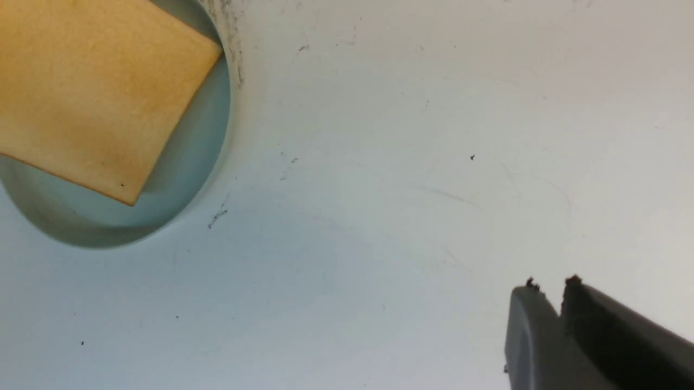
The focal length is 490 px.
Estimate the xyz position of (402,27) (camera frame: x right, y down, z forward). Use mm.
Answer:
(27, -105, 295)

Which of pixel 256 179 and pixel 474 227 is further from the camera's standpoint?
pixel 256 179

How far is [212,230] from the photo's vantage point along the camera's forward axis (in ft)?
1.042

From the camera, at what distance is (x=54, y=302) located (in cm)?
34.6

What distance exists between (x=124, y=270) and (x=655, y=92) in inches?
13.25

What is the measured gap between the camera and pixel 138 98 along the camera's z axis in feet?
0.994

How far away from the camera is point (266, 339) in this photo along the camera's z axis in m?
0.302

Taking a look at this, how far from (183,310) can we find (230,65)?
0.525ft

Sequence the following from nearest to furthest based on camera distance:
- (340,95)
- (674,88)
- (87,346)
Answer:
(674,88)
(340,95)
(87,346)

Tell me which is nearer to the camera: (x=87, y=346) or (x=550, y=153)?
(x=550, y=153)

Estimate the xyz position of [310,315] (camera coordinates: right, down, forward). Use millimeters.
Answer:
(-28, 67, 296)

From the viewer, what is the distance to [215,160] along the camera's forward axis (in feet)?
1.030

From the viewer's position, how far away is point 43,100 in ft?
0.971

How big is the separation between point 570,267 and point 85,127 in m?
0.293

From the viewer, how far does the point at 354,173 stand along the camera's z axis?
11.63 inches

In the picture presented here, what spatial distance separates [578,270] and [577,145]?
0.066 m

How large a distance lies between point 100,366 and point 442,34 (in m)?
0.308

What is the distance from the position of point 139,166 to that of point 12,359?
18.2cm

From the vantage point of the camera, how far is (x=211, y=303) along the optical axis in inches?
12.36

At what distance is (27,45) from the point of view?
0.287 meters

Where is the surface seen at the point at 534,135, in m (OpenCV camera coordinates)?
(0.097, -0.037, 0.270)

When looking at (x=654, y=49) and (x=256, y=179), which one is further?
(x=256, y=179)

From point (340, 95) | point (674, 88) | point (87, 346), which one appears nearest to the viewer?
point (674, 88)
